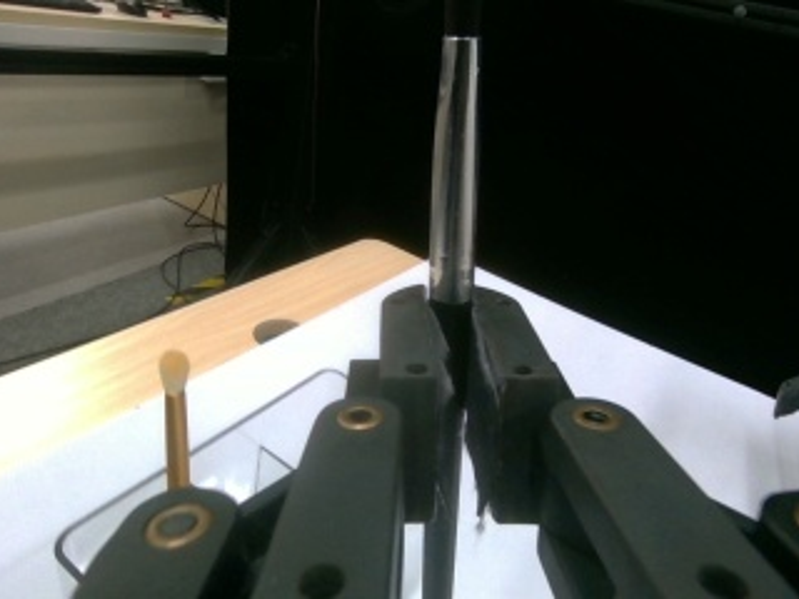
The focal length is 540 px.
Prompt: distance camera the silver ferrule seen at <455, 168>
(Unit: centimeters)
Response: About 9.1 centimeters.

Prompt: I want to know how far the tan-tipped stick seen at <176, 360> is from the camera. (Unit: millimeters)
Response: About 181 millimeters.

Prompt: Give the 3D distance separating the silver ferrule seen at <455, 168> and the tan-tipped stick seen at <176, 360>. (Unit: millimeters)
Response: About 129 millimeters.

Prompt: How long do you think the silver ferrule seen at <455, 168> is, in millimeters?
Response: About 44 millimeters.

